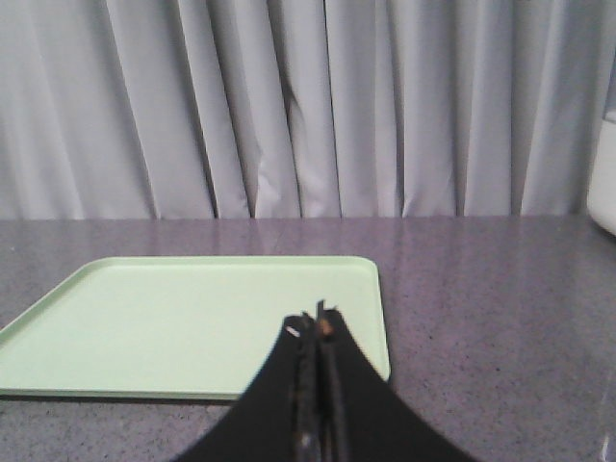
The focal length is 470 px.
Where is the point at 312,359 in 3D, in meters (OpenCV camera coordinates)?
(0.001, 0.027, 0.091)

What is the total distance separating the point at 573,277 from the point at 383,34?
1.347ft

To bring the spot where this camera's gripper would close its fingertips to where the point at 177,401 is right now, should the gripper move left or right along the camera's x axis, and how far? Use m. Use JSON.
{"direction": "left", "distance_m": 0.104}

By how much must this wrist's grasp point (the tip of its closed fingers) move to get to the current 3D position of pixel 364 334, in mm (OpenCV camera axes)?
(54, 77, 336)

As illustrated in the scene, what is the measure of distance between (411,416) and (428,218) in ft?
2.388

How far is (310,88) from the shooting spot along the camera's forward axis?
72.5 centimetres

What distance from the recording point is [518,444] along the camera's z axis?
0.324 meters

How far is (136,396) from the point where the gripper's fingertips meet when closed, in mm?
313

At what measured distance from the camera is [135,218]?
0.843 meters

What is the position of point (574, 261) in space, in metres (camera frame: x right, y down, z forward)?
(0.335, 0.052, 0.596)

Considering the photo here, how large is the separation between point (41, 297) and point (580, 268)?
2.107 feet

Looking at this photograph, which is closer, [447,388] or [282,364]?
[282,364]

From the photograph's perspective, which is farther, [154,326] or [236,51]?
[236,51]

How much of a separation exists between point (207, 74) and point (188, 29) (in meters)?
0.069

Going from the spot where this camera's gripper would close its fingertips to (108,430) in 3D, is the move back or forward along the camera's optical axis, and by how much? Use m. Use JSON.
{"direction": "forward", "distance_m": 0.236}

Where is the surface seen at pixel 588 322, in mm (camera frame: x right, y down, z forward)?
(274, 99, 462)

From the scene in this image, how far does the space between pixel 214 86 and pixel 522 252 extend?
51.2 centimetres

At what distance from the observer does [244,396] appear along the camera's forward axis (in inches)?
3.09

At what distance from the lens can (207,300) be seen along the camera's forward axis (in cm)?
52.8

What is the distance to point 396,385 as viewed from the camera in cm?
38.6

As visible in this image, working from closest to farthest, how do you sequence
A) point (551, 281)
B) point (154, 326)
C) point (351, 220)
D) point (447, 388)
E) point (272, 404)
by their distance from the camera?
point (272, 404) < point (447, 388) < point (154, 326) < point (551, 281) < point (351, 220)

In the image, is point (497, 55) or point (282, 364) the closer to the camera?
point (282, 364)

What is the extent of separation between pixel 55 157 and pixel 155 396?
1.971 feet

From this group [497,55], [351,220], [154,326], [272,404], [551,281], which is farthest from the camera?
[351,220]

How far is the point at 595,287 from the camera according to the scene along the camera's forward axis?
530 millimetres

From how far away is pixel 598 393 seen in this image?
0.367m

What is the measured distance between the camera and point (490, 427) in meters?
0.339
